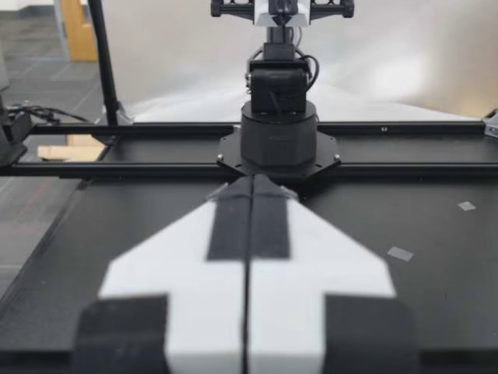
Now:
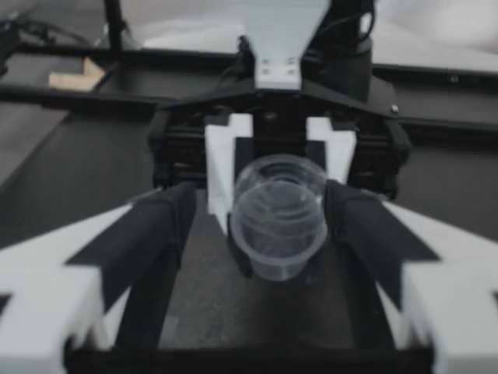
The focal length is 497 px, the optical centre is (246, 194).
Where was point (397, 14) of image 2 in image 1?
[338, 79]
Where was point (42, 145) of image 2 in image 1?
[66, 208]
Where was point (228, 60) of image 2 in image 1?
[205, 127]
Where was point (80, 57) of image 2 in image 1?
[83, 134]
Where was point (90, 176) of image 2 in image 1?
[108, 228]
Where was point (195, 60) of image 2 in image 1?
[178, 129]
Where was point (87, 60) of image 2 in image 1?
[89, 136]
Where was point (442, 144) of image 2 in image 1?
[376, 181]
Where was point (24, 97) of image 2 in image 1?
[44, 171]
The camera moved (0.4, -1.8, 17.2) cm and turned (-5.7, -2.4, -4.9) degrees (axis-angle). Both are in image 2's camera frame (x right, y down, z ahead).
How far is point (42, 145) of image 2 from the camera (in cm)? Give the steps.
In image 1: (66, 208)
Lens distortion: small
Corrected for the turn = (66, 208) rotated by (5.7, 2.4, 4.9) degrees = (90, 144)
Shift in x = 90 - 42 = 48 px
Pixels from centre = 90 - 246 = -156 px
Depth = (focal length * move right - pixels from centre * move ahead) / shift = (497 * 0.4 - (-156) * 17.2) / 48 = (198.8 - (-2683.2)) / 48 = 2882 / 48 = 60.0 cm
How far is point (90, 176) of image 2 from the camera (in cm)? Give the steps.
In image 1: (108, 228)
Lens distortion: small
Corrected for the turn = (108, 228) rotated by (5.7, 2.4, 4.9) degrees = (130, 168)
Shift in x = 130 - 90 = 40 px
Pixels from centre = 130 - 246 = -116 px
Depth = (focal length * move right - pixels from centre * move ahead) / shift = (497 * 0.4 - (-116) * 17.2) / 40 = (198.8 - (-1995.2)) / 40 = 2194 / 40 = 54.9 cm
